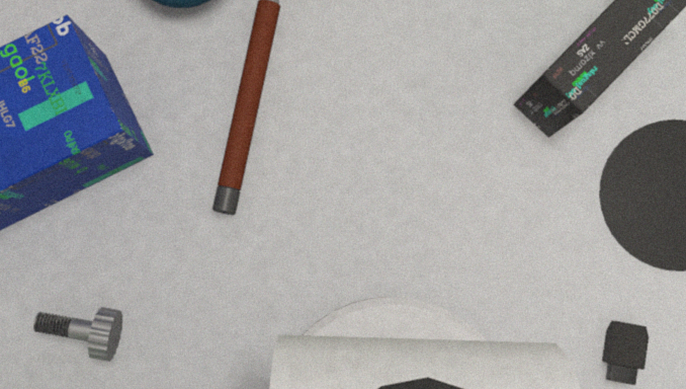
How far into the scene is the marker located at (248, 99), counting from the camera?
483 millimeters
How far into the scene is the plug located at (624, 351), counting from the camera?
471 millimeters
How far into the scene is pixel (107, 60), counting from the camera?
494 millimeters
How far into the scene is the box located at (6, 138), counting from the camera?
416 millimeters
How far into the scene is pixel (428, 56), counting from the camera?
502 millimeters
How far into the scene is pixel (609, 202), counting from the camera?
489 millimeters
Find the depth of the bolt located at (86, 330).
461 millimeters
